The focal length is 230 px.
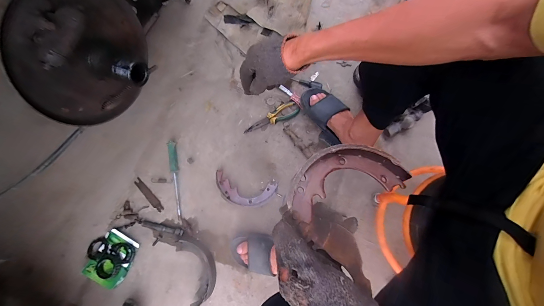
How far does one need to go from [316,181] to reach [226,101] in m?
0.581

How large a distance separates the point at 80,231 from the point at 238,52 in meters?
0.785

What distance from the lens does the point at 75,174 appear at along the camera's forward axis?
72.0 centimetres

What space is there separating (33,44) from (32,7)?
44 millimetres

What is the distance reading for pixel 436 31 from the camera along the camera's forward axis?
284 millimetres

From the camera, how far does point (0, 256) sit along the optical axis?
2.261 ft

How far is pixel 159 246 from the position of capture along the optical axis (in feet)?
2.407

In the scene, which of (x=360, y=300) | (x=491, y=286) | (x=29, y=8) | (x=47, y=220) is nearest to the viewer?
(x=360, y=300)

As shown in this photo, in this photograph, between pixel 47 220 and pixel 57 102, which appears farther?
pixel 47 220

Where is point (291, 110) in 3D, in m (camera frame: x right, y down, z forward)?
(0.067, -0.145, 0.805)

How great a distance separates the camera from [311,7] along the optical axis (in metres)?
0.845

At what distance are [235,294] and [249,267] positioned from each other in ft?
0.343

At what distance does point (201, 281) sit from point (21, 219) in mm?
565

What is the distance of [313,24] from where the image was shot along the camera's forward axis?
2.733ft

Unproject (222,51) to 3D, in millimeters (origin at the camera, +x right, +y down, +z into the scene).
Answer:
(-174, -357, 825)

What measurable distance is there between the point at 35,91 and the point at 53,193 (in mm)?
534

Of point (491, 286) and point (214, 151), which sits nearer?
point (491, 286)

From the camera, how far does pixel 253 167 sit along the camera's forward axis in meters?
0.774

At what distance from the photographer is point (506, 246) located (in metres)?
0.325

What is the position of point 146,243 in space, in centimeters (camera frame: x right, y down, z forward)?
(-39.1, 28.2, 73.2)

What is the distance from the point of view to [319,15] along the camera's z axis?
0.847 metres

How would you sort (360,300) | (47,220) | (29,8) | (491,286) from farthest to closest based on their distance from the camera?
(47,220) → (491,286) → (29,8) → (360,300)

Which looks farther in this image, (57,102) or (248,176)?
(248,176)
